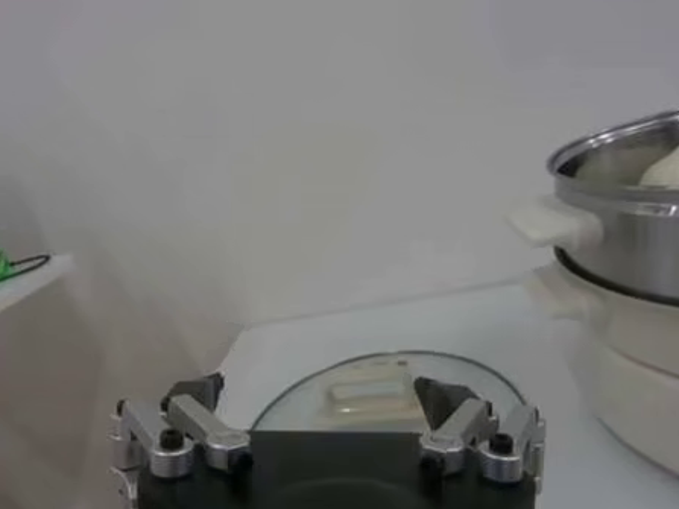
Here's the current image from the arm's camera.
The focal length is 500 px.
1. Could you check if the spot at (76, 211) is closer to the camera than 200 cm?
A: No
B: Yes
B
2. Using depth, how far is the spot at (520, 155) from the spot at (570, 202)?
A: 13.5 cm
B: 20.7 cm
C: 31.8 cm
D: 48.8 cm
C
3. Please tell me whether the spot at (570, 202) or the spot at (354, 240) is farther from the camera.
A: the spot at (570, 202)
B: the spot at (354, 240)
B
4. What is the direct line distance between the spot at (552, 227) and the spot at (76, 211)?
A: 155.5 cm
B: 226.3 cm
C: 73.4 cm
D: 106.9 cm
C
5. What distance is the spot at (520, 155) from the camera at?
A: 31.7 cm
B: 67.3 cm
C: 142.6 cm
B
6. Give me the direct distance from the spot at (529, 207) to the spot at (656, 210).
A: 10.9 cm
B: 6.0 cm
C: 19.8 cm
A
